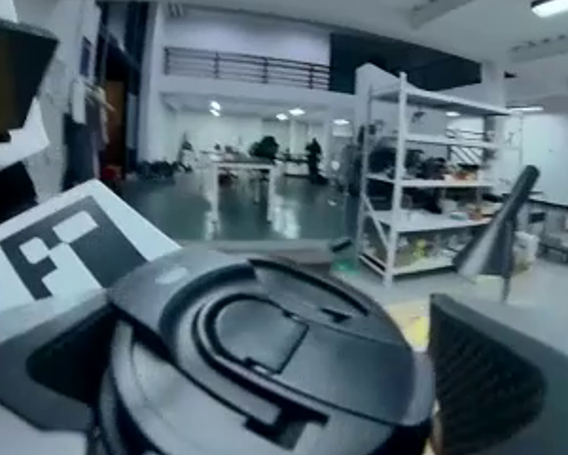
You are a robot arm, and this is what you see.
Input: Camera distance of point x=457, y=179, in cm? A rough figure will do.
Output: 263 centimeters.
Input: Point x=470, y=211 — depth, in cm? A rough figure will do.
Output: 283 centimeters.
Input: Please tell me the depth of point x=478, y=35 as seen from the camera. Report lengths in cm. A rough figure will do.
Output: 255 centimeters.
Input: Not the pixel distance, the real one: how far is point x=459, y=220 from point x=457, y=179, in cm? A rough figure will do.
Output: 44 centimeters.
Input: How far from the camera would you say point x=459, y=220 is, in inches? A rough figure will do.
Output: 108 inches.
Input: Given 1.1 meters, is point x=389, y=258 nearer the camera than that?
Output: No.
